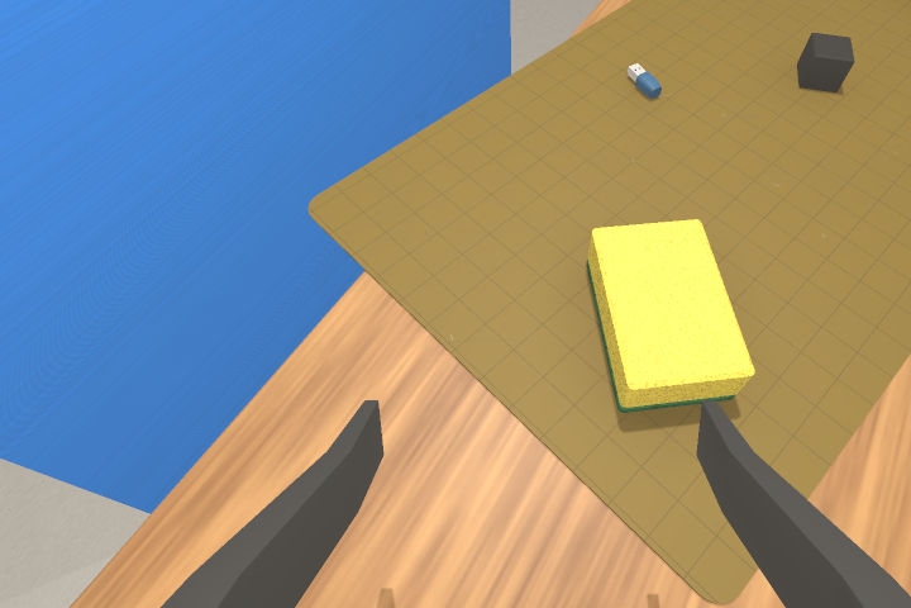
* **in-plane offset from the tool axis to the plug:** 0.072 meters right; 0.107 meters up
* **in-plane offset from the tool axis to the block seen at (825, 62):** 0.196 meters right; 0.119 meters up
* **gripper advance needed to reach the sponge seen at (664, 317):** 0.105 meters
* **gap fingertips the spot at pixel (671, 419):** 0.127 meters
* **claw tip to the spot at pixel (680, 422) distance:** 0.129 meters
